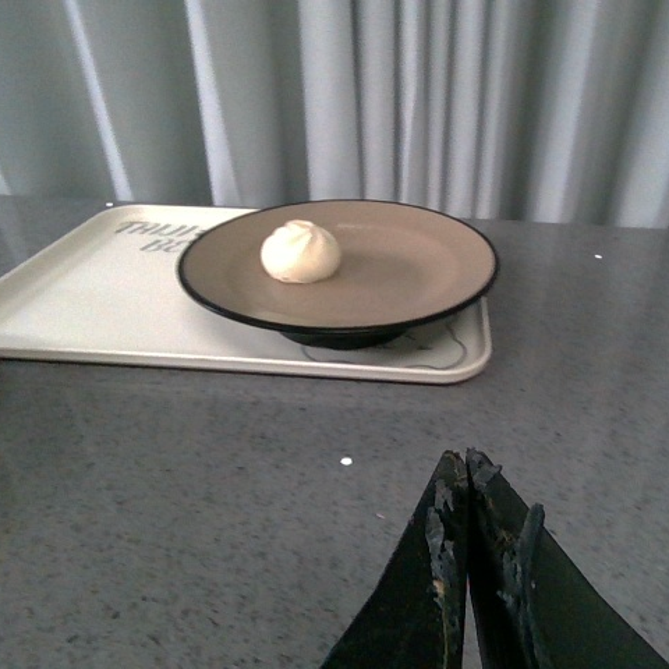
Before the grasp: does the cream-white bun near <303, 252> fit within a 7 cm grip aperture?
yes
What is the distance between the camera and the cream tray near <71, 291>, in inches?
17.9
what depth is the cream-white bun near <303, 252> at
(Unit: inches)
15.8
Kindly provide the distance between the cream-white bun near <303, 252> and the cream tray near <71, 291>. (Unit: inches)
8.2
